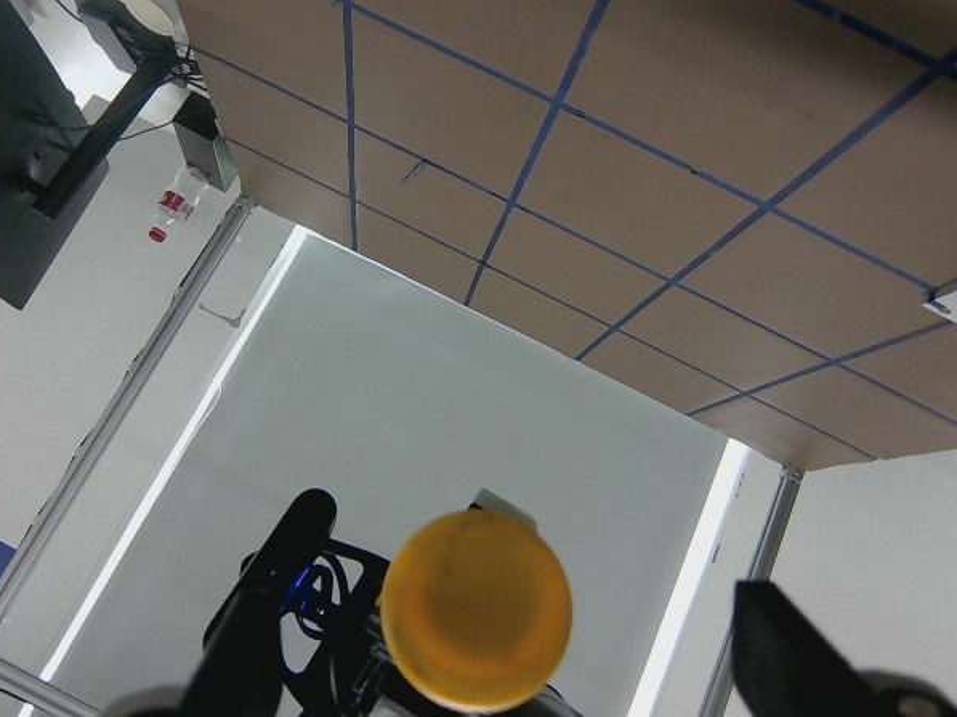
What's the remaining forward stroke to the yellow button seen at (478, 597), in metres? It's 0.039 metres.
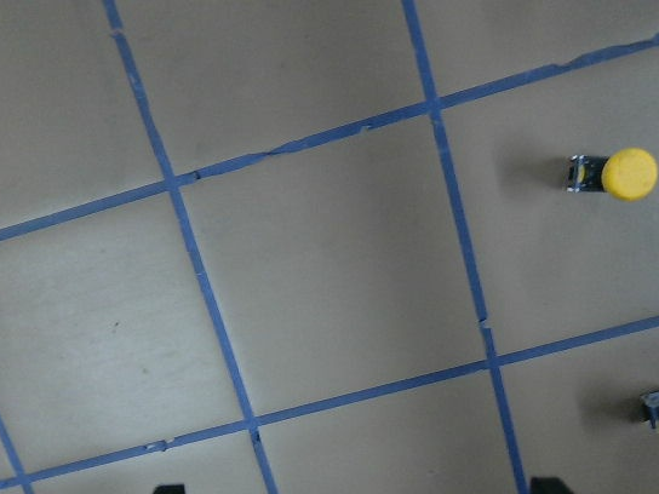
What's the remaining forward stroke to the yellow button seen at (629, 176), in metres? It's 0.265 metres.
